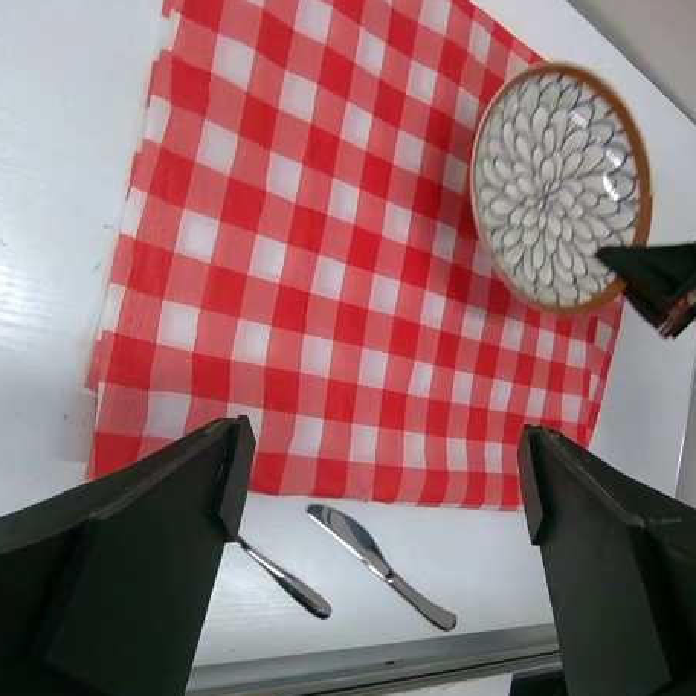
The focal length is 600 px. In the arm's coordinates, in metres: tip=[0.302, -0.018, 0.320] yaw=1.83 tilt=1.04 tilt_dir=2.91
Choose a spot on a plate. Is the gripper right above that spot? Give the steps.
Plate: at (560, 173)
Where the gripper would land: (106, 385)
Gap right in the image ≈ 0.343 m
Gap up in the image ≈ 0.181 m
Image right, in the arm's axes = (cos(yaw), sin(yaw)) = (cos(1.83), sin(1.83)) = (-0.256, 0.967)
Image up, in the arm's axes = (-sin(yaw), cos(yaw)) = (-0.967, -0.256)
Move = gap right × image right + gap up × image up = 0.343 × (-0.256, 0.967) + 0.181 × (-0.967, -0.256) = (-0.263, 0.285) m
New position = tip + move = (0.302, -0.018) + (-0.263, 0.285) = (0.039, 0.267) m
Distance to move = √((-0.263)² + 0.285²) = 0.388 m
Lined up (within 0.02 m)? 0.388 ≥ 0.02, so no
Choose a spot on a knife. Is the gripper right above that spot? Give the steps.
Knife: at (342, 527)
Where the gripper would land: (106, 385)
Gap right in the image ≈ 0.192 m
Gap up in the image ≈ -0.126 m
Image right, in the arm's axes = (cos(yaw), sin(yaw)) = (cos(1.83), sin(1.83)) = (-0.256, 0.967)
Image up, in the arm's axes = (-sin(yaw), cos(yaw)) = (-0.967, -0.256)
Move = gap right × image right + gap up × image up = 0.192 × (-0.256, 0.967) + (-0.126) × (-0.967, -0.256) = (0.073, 0.218) m
New position = tip + move = (0.302, -0.018) + (0.073, 0.218) = (0.375, 0.200) m
Distance to move = √(0.073² + 0.218²) = 0.230 m
Lined up (within 0.02 m)? 0.230 ≥ 0.02, so no
